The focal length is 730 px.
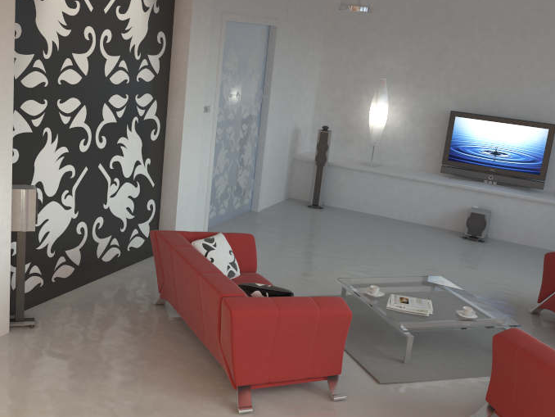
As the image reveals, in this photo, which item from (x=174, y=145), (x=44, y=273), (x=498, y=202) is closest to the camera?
(x=44, y=273)

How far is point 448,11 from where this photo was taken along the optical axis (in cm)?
1021

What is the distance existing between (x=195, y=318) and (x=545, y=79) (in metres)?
6.66

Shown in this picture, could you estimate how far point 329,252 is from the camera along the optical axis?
843cm

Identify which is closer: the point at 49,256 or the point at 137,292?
the point at 49,256

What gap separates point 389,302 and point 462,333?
827 mm

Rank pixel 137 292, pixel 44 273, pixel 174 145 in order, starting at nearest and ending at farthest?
pixel 44 273 → pixel 137 292 → pixel 174 145

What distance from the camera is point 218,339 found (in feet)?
16.1

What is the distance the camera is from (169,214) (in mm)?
7517

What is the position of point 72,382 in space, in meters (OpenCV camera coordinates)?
(-1.38, 1.17, 4.82)

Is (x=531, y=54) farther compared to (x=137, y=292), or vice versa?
(x=531, y=54)

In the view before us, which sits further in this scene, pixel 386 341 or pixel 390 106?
pixel 390 106

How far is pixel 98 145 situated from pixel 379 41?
5599mm

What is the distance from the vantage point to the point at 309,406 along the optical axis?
16.1ft

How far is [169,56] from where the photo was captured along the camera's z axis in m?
7.14

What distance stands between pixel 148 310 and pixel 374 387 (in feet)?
6.70

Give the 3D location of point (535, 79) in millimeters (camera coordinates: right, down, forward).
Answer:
(3430, -1722, 9932)

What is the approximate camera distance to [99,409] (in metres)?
4.53

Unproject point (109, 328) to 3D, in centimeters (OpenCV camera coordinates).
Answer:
(-134, 96, 571)

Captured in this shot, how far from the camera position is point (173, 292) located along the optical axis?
18.9 feet

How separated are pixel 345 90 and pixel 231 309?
6.99 m

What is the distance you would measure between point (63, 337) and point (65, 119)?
5.83 ft

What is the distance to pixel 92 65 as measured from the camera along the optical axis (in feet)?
19.9
